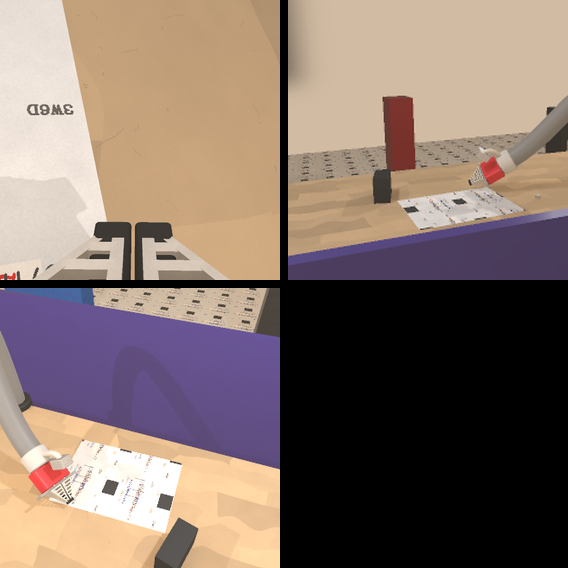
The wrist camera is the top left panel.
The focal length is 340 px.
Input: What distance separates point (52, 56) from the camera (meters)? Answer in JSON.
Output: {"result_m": 0.143}
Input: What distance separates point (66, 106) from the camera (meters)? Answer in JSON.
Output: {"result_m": 0.132}
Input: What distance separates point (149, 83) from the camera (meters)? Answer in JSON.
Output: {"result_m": 0.154}
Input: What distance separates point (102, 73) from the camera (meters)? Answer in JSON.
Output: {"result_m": 0.148}
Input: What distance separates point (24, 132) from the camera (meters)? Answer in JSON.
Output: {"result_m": 0.120}
